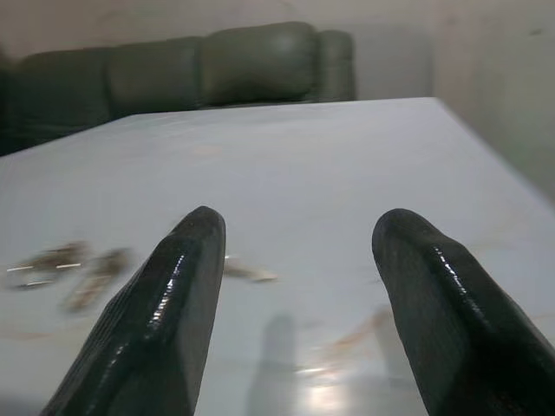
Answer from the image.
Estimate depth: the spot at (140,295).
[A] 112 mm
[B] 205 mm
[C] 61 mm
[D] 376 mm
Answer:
C
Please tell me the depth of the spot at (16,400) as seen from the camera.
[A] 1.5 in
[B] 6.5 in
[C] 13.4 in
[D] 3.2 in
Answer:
B
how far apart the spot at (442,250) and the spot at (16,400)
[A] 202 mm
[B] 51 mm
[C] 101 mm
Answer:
A
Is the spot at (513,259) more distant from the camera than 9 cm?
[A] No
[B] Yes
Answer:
B
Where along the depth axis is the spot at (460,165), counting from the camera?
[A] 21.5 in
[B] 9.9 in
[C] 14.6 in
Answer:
C
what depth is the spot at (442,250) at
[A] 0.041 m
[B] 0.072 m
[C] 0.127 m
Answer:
B
